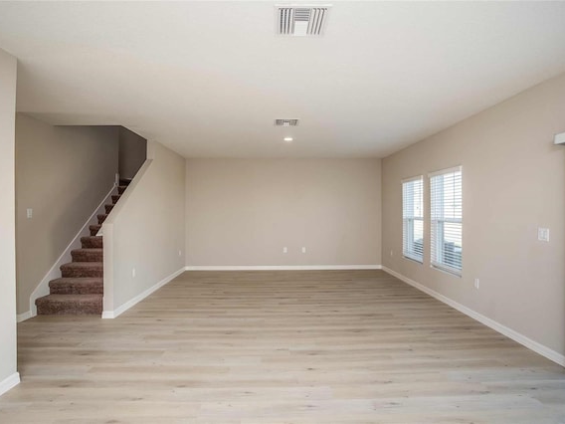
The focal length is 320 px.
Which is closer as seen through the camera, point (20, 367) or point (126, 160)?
point (20, 367)

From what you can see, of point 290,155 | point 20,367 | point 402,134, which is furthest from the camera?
point 290,155

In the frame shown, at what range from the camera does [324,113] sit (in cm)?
382

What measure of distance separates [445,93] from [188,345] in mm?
3559

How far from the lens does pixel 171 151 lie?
6.17m

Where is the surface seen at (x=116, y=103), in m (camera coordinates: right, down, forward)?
(-1.78, -1.17, 3.47)

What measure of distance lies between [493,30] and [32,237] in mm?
5261

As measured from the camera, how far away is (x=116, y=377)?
8.51 ft

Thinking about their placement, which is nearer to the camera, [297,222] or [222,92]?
[222,92]

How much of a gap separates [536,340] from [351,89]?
2.95m

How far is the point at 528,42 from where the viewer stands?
2163 mm

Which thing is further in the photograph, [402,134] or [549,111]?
[402,134]

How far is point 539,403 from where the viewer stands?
219 centimetres

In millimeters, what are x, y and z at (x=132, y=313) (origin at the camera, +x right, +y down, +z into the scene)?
(-1969, 1328, 4242)

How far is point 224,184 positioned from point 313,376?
526cm

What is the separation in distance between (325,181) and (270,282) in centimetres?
267

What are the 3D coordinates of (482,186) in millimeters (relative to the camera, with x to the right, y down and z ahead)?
(2382, -302, 3748)

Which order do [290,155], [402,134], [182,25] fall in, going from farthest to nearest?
[290,155], [402,134], [182,25]

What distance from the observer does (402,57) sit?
2.39m

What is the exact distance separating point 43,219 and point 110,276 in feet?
4.26

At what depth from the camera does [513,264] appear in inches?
129

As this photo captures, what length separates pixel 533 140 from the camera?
3.01m

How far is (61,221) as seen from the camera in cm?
473
